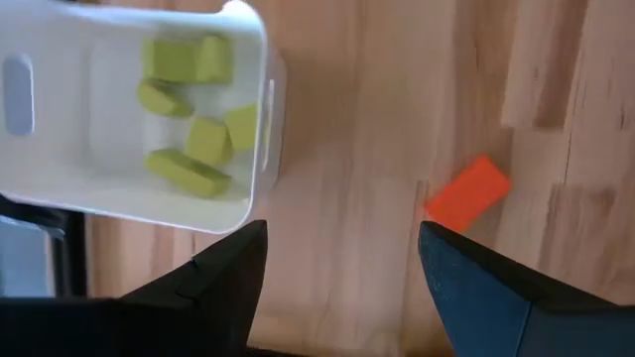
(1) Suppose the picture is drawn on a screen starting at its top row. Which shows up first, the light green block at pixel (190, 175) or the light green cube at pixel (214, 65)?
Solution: the light green cube
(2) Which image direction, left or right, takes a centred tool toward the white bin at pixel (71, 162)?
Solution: left
